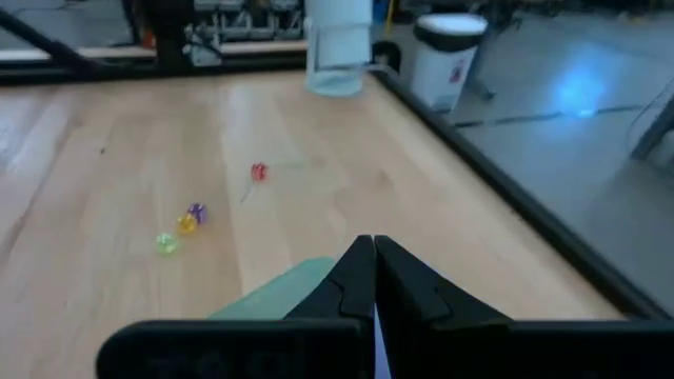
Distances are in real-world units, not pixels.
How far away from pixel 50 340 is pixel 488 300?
341mm

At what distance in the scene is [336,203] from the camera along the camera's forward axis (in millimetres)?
378

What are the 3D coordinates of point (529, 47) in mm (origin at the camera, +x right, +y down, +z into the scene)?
(2088, -1566, 3678)

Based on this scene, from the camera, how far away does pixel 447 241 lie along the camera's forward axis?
34.2 cm

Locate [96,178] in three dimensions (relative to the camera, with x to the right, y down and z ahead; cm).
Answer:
(-27.8, -1.4, 38.4)

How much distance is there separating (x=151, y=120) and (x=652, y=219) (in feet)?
6.893

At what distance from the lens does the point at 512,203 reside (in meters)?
0.381

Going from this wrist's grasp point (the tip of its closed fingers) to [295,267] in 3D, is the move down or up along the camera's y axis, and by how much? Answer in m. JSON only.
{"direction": "down", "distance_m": 0.050}

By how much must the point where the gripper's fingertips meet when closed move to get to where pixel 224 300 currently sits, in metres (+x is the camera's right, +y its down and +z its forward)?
(-0.104, 0.072, 0.168)

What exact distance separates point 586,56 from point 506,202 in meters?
4.248

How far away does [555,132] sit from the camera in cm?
221.5

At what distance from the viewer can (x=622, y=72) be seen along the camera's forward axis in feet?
10.525

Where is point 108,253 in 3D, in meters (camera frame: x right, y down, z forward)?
(-0.209, 0.057, 0.305)

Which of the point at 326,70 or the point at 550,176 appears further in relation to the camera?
the point at 550,176

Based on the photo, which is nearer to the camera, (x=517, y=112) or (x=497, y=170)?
(x=497, y=170)

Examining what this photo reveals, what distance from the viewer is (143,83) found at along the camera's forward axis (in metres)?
0.586

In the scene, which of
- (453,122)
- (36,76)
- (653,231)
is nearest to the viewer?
(36,76)

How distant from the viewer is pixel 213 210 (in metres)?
0.357

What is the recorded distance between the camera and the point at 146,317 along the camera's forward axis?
26.0cm

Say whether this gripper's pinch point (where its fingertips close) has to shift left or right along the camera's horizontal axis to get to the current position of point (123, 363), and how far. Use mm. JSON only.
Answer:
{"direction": "left", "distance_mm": 33}

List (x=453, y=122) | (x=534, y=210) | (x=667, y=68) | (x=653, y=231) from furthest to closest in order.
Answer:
(x=667, y=68), (x=453, y=122), (x=653, y=231), (x=534, y=210)

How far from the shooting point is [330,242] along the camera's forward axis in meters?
0.332

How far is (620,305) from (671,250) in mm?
1682

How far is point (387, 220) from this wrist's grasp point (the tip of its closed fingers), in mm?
257

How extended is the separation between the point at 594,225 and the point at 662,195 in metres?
0.579

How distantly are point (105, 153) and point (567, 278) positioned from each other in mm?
533

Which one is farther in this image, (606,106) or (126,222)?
(606,106)
